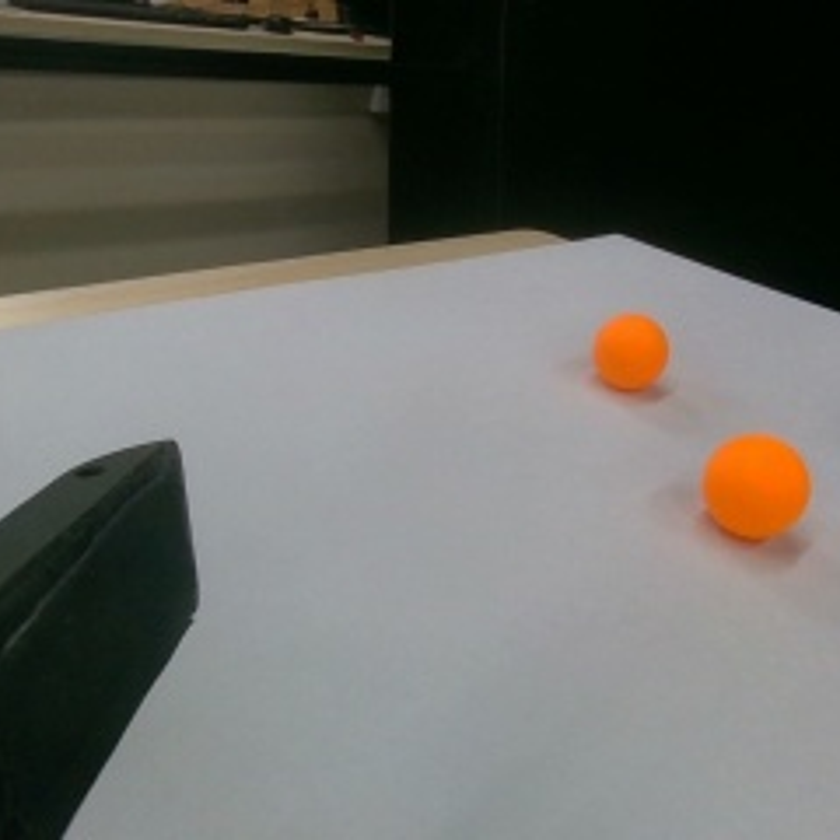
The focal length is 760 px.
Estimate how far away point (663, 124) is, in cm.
109.4
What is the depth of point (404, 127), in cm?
139.7
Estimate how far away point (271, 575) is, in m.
0.248
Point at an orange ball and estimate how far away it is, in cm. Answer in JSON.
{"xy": [757, 477], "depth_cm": 28.1}
